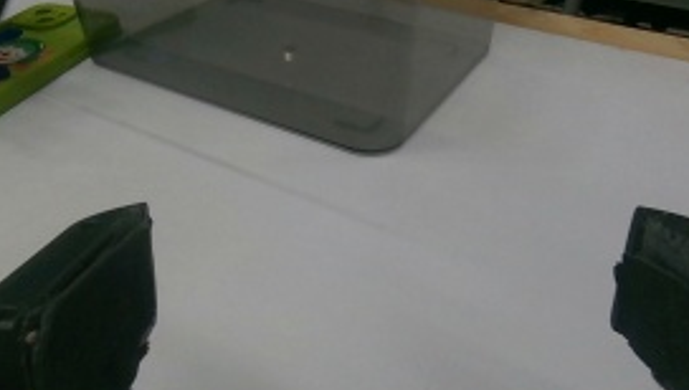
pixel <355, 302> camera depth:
204 mm.
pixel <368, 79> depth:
249 mm.
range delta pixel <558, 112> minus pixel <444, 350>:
123 mm.
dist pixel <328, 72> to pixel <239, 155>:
62 mm.
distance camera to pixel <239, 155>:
275 mm.
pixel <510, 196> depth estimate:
253 mm.
